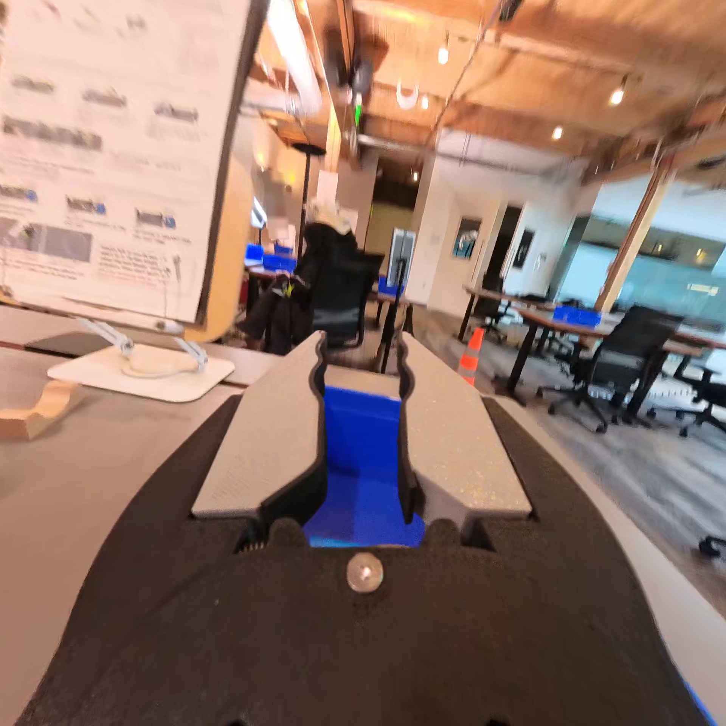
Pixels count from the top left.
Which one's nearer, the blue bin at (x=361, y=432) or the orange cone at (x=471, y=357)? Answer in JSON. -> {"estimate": "blue bin"}
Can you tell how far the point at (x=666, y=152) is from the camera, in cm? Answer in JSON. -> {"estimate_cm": 425.0}
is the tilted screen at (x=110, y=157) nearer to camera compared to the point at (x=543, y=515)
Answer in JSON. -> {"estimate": false}
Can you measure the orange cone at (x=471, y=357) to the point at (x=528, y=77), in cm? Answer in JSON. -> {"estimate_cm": 451.7}
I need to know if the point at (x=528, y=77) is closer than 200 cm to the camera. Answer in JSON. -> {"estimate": false}
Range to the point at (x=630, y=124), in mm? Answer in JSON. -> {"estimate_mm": 4180}
